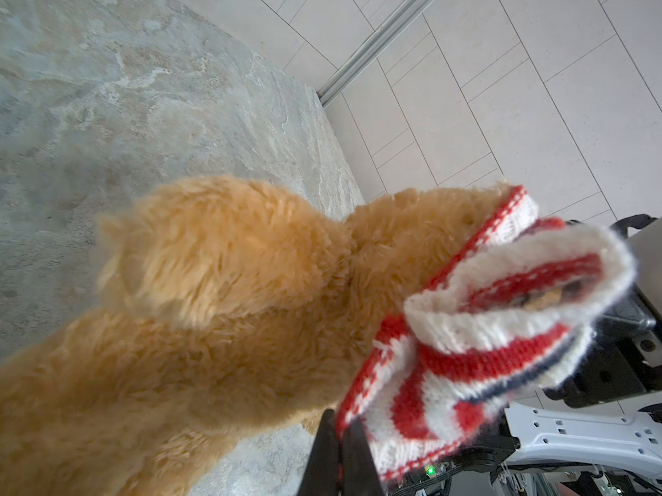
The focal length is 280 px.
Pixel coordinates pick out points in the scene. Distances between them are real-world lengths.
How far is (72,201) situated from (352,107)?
71.9 centimetres

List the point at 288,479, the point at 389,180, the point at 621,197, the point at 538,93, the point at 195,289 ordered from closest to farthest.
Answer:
the point at 195,289, the point at 288,479, the point at 621,197, the point at 538,93, the point at 389,180

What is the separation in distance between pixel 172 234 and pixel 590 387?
227 mm

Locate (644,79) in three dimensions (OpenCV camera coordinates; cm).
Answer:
(57.5, -28.8, 51.0)

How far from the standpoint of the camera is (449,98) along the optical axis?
0.680 m

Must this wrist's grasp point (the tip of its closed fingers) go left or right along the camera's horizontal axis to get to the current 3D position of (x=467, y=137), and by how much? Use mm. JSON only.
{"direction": "right", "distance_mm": 325}

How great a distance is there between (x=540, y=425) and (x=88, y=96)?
0.630m

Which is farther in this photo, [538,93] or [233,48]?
[538,93]

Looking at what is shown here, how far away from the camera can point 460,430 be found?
81 mm

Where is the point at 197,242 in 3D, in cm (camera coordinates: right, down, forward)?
(-3.2, -0.1, 6.8)

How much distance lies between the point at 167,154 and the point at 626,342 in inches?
16.70

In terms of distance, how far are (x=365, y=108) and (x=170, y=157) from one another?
60.2 cm

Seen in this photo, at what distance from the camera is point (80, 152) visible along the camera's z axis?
0.258 meters

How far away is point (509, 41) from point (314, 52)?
17.21 inches

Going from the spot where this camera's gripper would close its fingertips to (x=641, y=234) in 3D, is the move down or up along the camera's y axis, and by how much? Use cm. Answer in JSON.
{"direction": "up", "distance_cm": 6.3}

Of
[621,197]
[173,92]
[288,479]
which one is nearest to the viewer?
[288,479]

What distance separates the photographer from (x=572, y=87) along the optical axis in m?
0.562

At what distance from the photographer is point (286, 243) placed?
88 mm

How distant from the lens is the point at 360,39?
2.403ft

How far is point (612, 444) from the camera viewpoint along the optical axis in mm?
324

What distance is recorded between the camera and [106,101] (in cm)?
29.9

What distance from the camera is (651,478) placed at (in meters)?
0.331

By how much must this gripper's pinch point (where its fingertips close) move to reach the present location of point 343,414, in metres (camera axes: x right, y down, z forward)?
(0.002, -0.010, -0.013)

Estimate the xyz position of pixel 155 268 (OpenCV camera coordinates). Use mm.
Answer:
(-39, 5, 64)

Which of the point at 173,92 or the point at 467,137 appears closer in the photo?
the point at 173,92

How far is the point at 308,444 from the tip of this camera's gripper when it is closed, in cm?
26.1

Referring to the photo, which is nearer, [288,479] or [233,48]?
[288,479]
